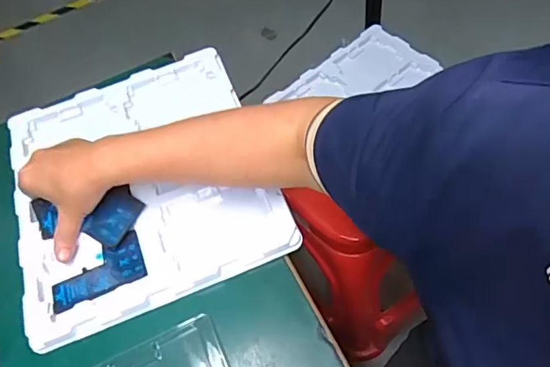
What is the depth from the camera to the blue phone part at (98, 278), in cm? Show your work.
Edge pixels: (52, 296), (141, 252)
Actual size parallel to the image plane ≈ 10.4 cm
Size in pixels = √((141 - 52)² + (296 - 252)²) = 99 px
Focal length ≈ 480 px
Depth = focal length · actual size / size in pixels = 480 · 10.4 / 99 = 50.4 cm
